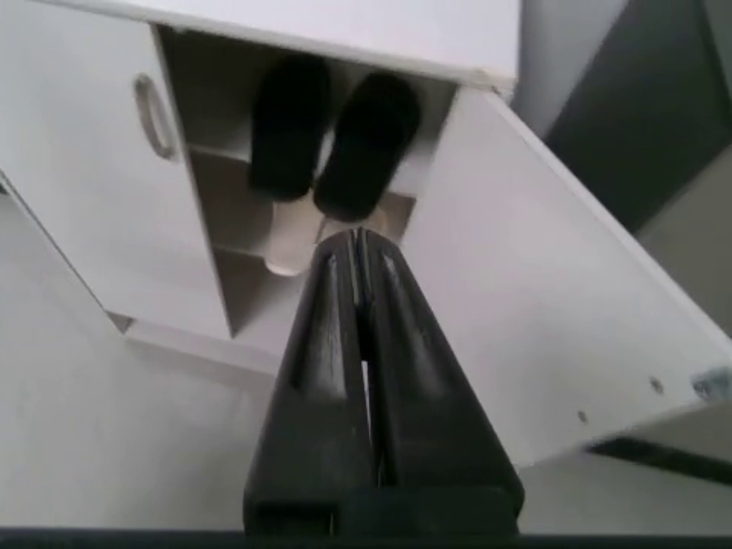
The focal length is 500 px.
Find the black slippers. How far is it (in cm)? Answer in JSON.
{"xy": [366, 145], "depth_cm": 66.3}
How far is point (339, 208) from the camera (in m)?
0.620
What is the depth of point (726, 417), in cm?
84.6
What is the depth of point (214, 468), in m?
1.093
